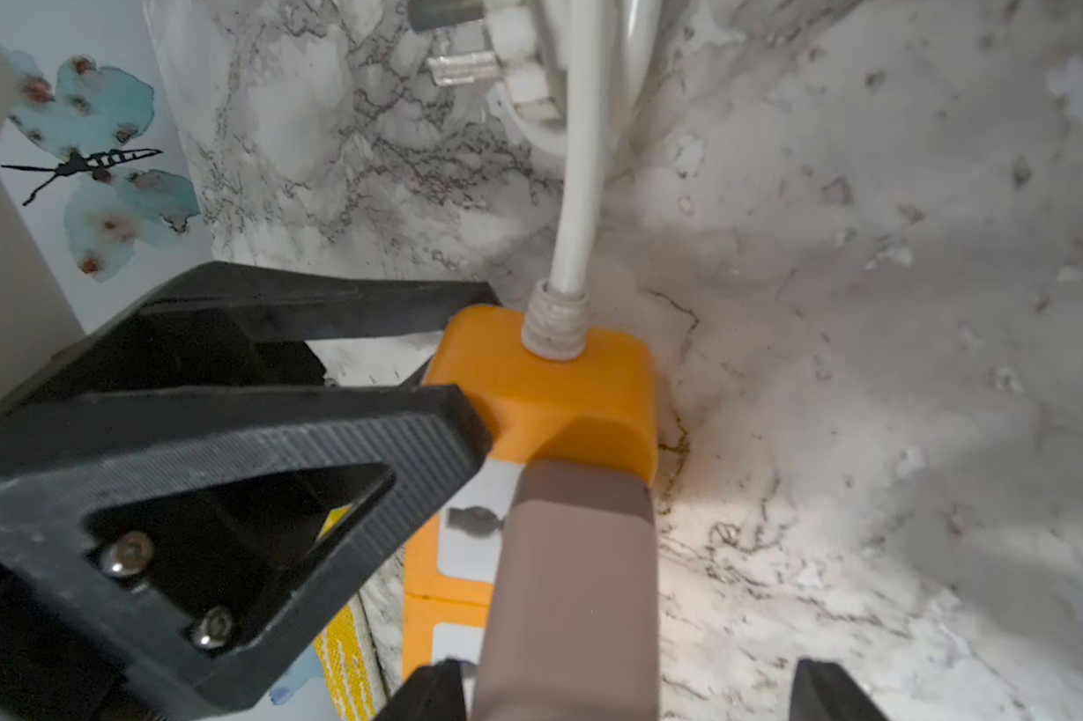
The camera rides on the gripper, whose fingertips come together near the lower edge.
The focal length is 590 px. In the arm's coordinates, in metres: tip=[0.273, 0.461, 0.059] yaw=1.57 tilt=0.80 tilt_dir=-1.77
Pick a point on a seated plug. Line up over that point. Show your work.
Seated plug: at (568, 619)
Spot straight below the gripper: (613, 704)
Gap right in the picture: about -0.002 m
Gap up in the picture: about 0.018 m
Picture right, in the arm's axes = (cos(yaw), sin(yaw)) = (cos(1.57), sin(1.57)) = (0.001, 1.000)
Picture up, in the arm's axes = (-sin(yaw), cos(yaw)) = (-1.000, 0.001)
Move = gap right * picture right + gap up * picture up = -0.002 * (0.001, 1.000) + 0.018 * (-1.000, 0.001) = (-0.018, -0.002) m
Goal = tip + move = (0.273, 0.461) + (-0.018, -0.002) = (0.255, 0.459) m
Length of the move = sqrt((-0.018)^2 + (-0.002)^2) = 0.018 m
Lined up already (within 0.02 m)? 0.018 < 0.02, so yes
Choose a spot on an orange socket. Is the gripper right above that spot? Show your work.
Orange socket: at (547, 392)
Spot straight below the gripper: (613, 704)
Gap right in the picture: about -0.030 m
Gap up in the picture: about 0.039 m
Picture right, in the arm's axes = (cos(yaw), sin(yaw)) = (cos(1.57), sin(1.57)) = (0.001, 1.000)
Picture up, in the arm's axes = (-sin(yaw), cos(yaw)) = (-1.000, 0.001)
Move = gap right * picture right + gap up * picture up = -0.030 * (0.001, 1.000) + 0.039 * (-1.000, 0.001) = (-0.039, -0.030) m
Goal = tip + move = (0.273, 0.461) + (-0.039, -0.030) = (0.234, 0.431) m
Length of the move = sqrt((-0.039)^2 + (-0.030)^2) = 0.049 m
Lined up (within 0.02 m)? 0.049 >= 0.02, so no
